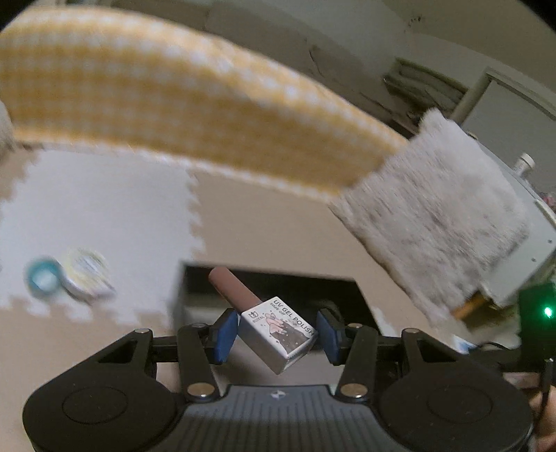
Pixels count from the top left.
the surface at (247,117) depth estimate	37 centimetres
the surface at (285,356) camera range	12 centimetres
more remote of the surface at (267,51) and the surface at (485,165)	the surface at (267,51)
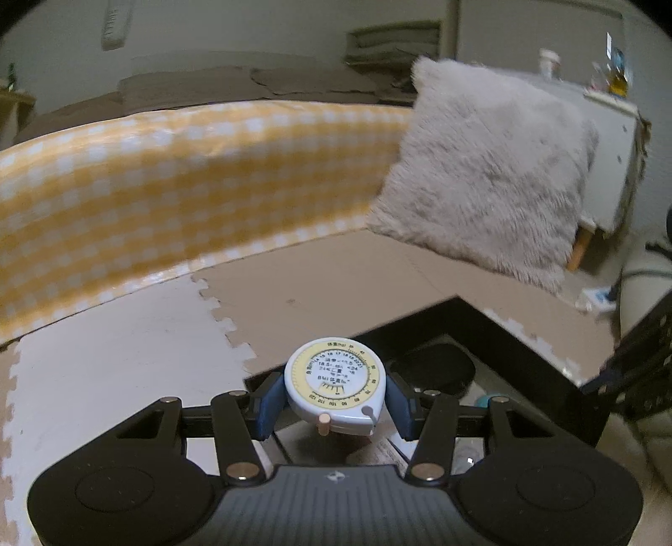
the surface at (341,296) depth estimate	38 centimetres
the surface at (230,445) camera range	7 centimetres
more remote of the surface at (156,374) and the surface at (264,242)	the surface at (264,242)
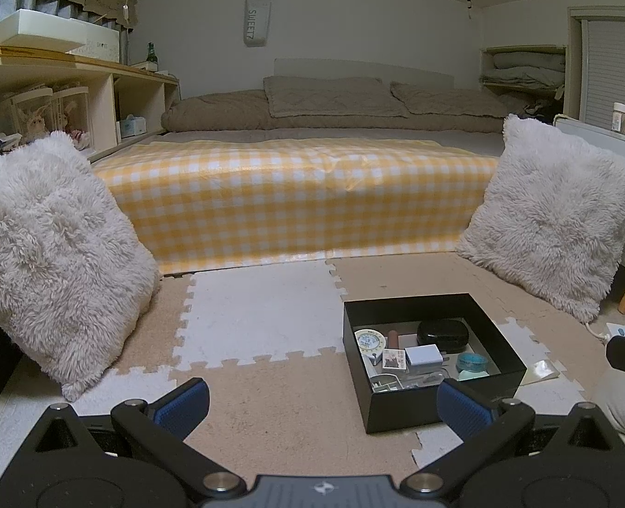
the surface at (498,142) depth estimate	174 centimetres
the surface at (420,442) camera range	33 centimetres
more remote of the surface at (282,28) and the surface at (181,397)	the surface at (282,28)
